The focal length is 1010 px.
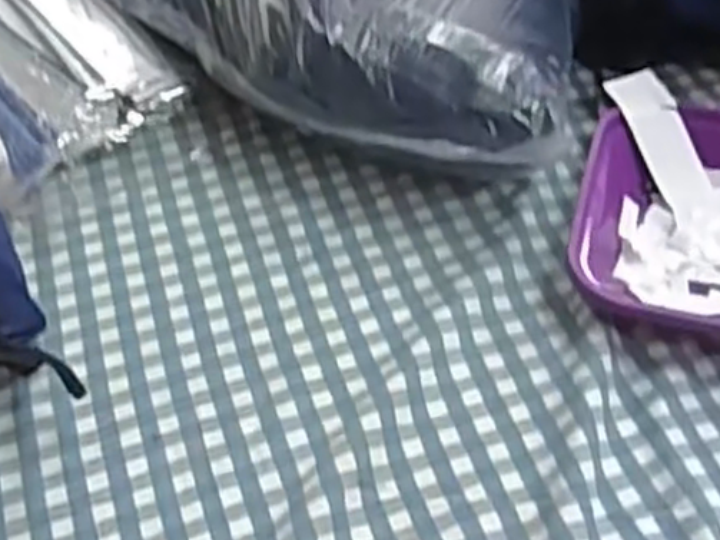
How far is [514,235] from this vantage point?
0.619 meters

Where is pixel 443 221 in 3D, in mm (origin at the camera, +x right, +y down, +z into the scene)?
(53, -31, 639)

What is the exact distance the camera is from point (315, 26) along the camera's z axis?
604 millimetres

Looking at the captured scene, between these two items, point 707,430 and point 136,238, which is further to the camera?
point 136,238

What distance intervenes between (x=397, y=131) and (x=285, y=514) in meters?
0.231

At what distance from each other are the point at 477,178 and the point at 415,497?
0.232 meters

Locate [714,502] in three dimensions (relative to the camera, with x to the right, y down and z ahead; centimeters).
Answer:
(17.6, 11.5, 48.9)

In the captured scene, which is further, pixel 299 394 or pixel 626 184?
pixel 626 184

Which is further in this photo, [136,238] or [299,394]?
[136,238]

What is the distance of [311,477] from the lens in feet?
1.677

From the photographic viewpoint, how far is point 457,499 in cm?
50.6

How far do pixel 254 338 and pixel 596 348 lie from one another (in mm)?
193

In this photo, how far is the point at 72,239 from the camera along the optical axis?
648 millimetres

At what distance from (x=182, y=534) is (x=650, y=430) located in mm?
242

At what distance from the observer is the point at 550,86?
58.5cm

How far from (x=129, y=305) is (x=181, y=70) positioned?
19.1 cm

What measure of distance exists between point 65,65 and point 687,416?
448mm

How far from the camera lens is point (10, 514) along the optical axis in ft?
1.697

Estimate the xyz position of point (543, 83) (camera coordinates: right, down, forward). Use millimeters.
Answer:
(108, -109, 584)

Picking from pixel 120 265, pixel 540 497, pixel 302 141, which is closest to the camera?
pixel 540 497

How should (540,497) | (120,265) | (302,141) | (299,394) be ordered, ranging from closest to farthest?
(540,497), (299,394), (120,265), (302,141)

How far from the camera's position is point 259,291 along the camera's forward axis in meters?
0.607

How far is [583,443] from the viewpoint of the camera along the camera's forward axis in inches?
19.88
